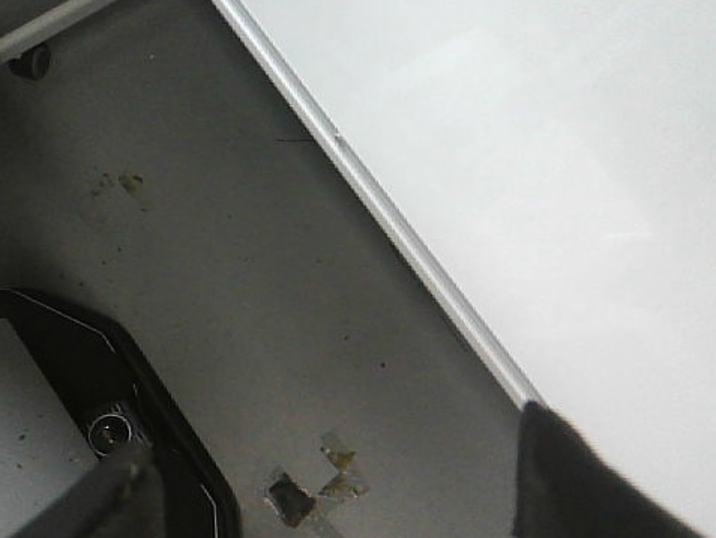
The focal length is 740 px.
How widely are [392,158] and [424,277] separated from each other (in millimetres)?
69

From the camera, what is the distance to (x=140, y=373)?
3.187ft

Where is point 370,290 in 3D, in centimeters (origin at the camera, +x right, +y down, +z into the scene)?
(1.8, 3.2, 108.4)

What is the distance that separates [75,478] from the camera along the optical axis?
756 millimetres

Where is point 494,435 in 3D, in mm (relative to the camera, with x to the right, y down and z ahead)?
(192, 233, 1044)

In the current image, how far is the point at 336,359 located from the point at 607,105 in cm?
77.2

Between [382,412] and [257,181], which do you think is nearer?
[382,412]

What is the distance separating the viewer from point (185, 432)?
0.98 metres

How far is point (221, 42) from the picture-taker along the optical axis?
1.16 m

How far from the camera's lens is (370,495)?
3.324ft

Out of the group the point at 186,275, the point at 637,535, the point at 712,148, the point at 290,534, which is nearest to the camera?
the point at 637,535

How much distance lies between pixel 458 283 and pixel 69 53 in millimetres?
940

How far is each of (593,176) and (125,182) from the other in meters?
0.89

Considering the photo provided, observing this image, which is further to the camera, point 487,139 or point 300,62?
point 300,62

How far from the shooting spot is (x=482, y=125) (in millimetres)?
368

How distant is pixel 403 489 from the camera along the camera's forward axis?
3.343 feet

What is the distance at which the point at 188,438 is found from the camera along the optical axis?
38.35 inches

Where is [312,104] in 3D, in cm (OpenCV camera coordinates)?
(-2.7, -9.8, 44.2)

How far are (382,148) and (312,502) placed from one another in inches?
27.75

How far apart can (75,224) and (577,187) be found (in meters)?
0.89

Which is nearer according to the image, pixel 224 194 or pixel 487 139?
pixel 487 139

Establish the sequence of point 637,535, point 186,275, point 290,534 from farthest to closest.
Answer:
point 186,275 → point 290,534 → point 637,535

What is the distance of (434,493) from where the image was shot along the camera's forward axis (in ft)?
3.35
